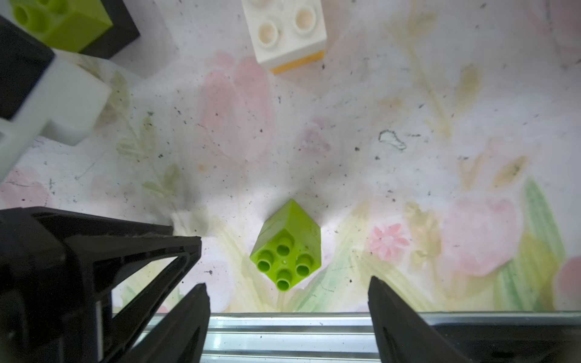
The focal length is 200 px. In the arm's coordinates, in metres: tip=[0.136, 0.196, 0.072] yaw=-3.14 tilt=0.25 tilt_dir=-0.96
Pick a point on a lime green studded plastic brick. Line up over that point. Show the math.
Lime green studded plastic brick: pixel (285, 256)
Spot straight below the gripper: (294, 263)
Offset right in the picture ≈ -0.005 m
Offset up in the picture ≈ 0.005 m
Picture right, in the arm's axes = (cos(yaw), sin(yaw)) = (cos(-3.14), sin(-3.14)) = (-1.000, -0.002)
Picture up, in the arm's axes = (-sin(yaw), cos(yaw)) = (0.002, -1.000)
Move = offset right × picture right + offset up × picture up = -0.005 × (-1.000, -0.002) + 0.005 × (0.002, -1.000) = (0.005, -0.005) m
New position = tip + move = (0.136, 0.196) + (0.005, -0.005) = (0.141, 0.191) m
Length of the move = √(0.005² + (-0.005)²) = 0.007 m
Lined up to begin with (within 0.02 m)? 0.007 < 0.02, so yes
